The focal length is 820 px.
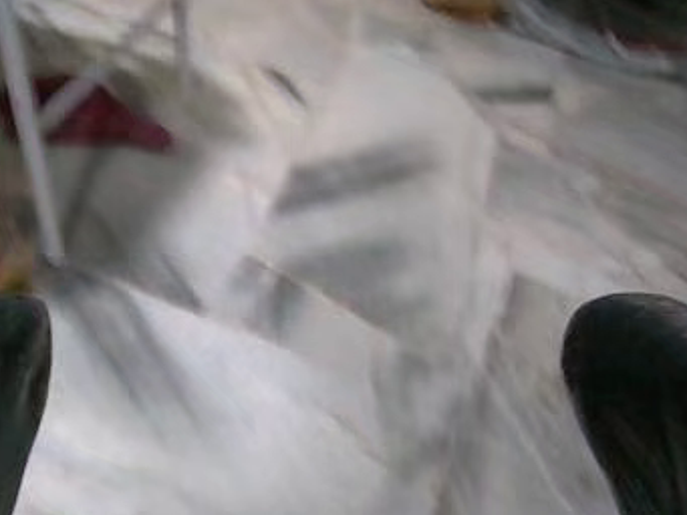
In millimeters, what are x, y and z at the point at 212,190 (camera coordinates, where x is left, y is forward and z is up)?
(191, 1193, 98)

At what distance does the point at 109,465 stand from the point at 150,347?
0.163 meters

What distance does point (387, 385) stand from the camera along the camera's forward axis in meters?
1.066

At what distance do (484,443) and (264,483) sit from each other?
303mm

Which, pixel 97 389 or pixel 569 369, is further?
pixel 97 389

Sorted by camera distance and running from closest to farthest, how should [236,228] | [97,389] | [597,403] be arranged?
[597,403], [97,389], [236,228]

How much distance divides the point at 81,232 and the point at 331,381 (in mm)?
380

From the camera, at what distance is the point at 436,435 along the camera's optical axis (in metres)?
1.040

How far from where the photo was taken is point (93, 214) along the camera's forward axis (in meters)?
1.086

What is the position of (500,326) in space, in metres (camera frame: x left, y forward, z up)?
(-0.225, 1.211, -0.101)

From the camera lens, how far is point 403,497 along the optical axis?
964 millimetres

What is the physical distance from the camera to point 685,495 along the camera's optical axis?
3.12 inches

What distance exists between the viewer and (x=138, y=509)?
2.775 feet

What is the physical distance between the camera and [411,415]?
104.8 centimetres

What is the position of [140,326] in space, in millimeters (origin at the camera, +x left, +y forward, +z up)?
(250, 992, -86)

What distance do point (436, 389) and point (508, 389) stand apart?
11.1cm

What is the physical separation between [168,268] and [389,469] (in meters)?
0.381

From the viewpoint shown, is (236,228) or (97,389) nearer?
(97,389)

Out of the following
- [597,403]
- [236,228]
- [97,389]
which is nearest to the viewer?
[597,403]

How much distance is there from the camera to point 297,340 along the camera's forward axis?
1.062 m

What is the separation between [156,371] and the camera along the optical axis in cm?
95.9

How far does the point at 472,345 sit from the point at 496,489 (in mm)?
219
